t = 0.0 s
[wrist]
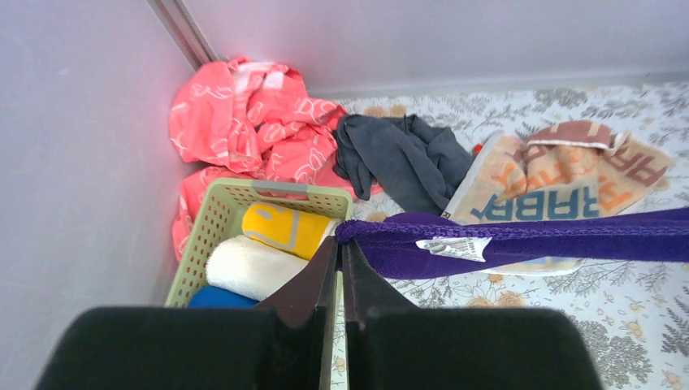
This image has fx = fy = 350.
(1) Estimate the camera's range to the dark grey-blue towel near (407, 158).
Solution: 49.0 centimeters
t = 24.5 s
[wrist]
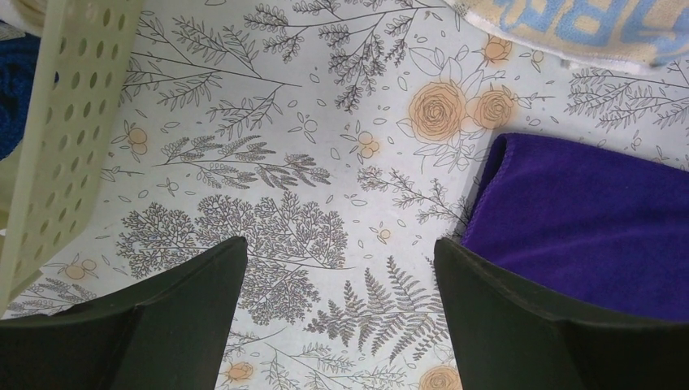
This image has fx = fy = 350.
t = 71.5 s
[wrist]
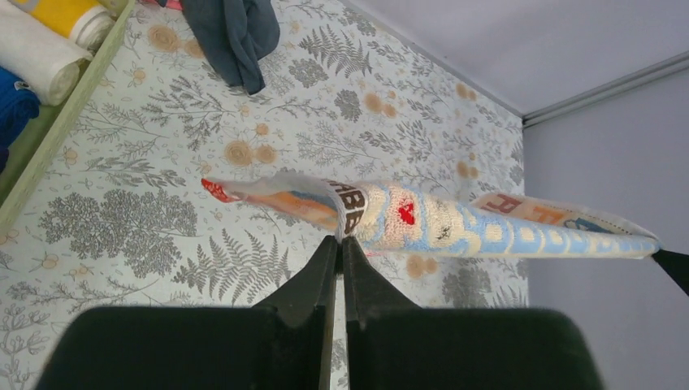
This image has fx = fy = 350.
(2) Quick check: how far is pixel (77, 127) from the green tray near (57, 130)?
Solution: 8.2 centimeters
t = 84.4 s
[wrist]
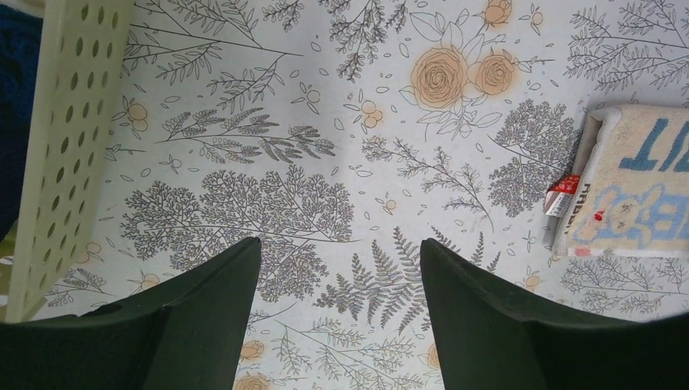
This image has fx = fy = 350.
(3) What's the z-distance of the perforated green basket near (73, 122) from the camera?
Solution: 15.8 centimeters
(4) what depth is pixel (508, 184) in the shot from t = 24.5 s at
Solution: 25.2 centimeters
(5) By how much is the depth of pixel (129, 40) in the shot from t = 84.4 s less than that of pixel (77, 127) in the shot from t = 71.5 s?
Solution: 20.1 centimeters
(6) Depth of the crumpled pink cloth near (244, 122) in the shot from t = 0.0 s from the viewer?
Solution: 48.9 centimeters
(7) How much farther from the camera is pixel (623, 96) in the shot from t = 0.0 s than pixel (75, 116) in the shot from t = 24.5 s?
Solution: 39.8 centimeters
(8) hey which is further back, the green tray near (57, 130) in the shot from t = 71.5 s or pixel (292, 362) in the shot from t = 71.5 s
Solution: the green tray near (57, 130) in the shot from t = 71.5 s
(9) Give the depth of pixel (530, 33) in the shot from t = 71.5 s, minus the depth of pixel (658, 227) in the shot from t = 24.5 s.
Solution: 42.8 centimeters
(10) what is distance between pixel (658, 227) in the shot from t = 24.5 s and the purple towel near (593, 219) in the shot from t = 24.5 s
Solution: 6.3 centimeters
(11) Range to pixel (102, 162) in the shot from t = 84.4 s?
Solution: 21.0 centimeters
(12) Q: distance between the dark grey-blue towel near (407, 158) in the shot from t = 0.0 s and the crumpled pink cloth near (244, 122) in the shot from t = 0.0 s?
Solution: 23.3 centimeters
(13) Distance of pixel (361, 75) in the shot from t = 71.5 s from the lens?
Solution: 66.2 centimeters
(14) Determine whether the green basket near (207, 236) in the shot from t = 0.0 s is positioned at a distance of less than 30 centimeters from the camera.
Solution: no
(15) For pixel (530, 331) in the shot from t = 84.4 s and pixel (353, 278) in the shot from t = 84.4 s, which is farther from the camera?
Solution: pixel (353, 278) in the shot from t = 84.4 s
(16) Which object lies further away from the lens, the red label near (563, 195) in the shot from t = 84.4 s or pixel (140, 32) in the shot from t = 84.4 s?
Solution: the red label near (563, 195) in the shot from t = 84.4 s
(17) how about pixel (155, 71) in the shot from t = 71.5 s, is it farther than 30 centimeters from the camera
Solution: yes
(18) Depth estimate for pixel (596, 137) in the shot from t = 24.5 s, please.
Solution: 25.6 centimeters
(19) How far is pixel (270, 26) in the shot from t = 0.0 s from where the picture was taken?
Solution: 52.2 centimeters
